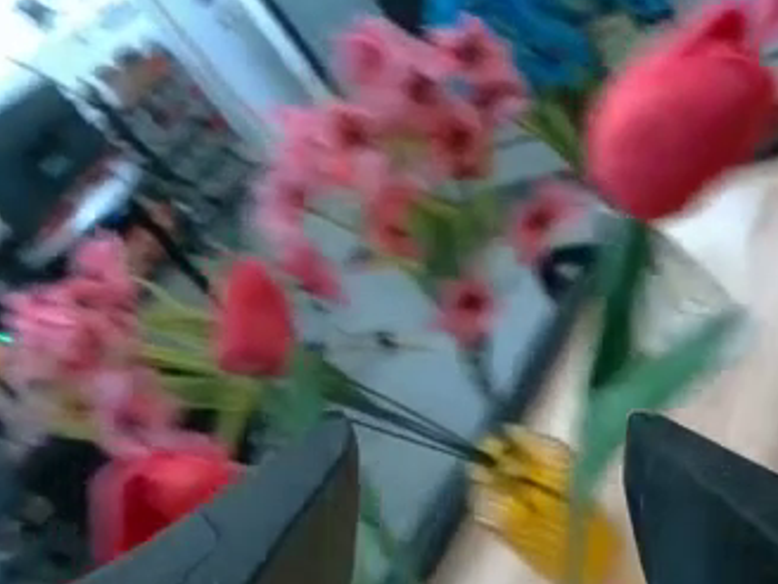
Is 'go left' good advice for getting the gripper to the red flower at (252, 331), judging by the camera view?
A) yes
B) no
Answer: A) yes
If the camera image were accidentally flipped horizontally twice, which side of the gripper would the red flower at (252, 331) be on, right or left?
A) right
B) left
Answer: B) left
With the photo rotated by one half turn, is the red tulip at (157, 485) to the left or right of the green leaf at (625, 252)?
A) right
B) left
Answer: A) right
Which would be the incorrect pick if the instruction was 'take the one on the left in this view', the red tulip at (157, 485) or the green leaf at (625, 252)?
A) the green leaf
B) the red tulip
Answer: A) the green leaf
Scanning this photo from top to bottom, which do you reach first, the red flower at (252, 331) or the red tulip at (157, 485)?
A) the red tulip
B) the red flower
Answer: B) the red flower
